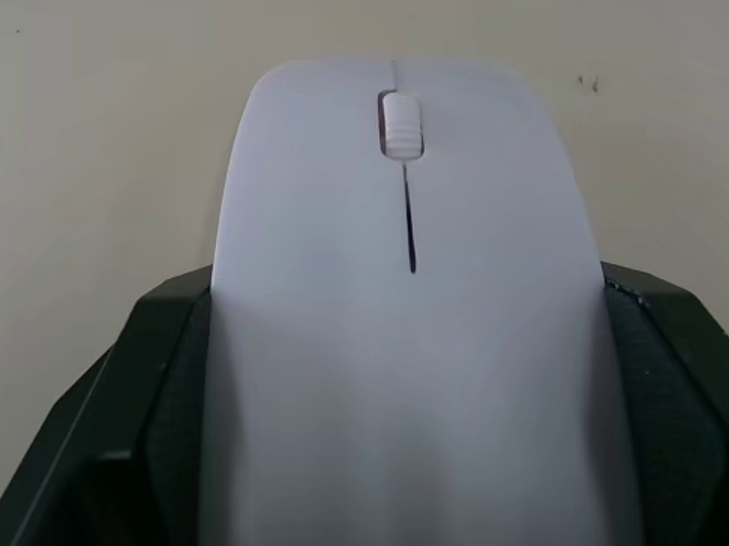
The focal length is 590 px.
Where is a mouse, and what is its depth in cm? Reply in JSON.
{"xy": [416, 426], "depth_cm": 7.2}
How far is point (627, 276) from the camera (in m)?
0.085
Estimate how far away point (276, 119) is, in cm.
10.1
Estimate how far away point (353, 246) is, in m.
0.084
